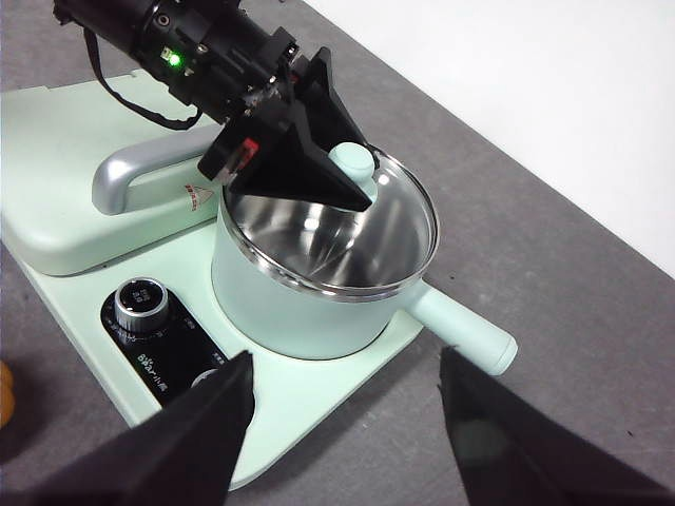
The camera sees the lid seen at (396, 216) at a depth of 14.6 inches.
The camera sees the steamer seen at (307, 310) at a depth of 11.9 inches.
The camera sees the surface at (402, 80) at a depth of 31.9 inches.
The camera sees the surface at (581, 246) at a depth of 25.3 inches.
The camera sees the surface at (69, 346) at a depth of 14.2 inches.
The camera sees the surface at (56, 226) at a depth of 12.7 inches.
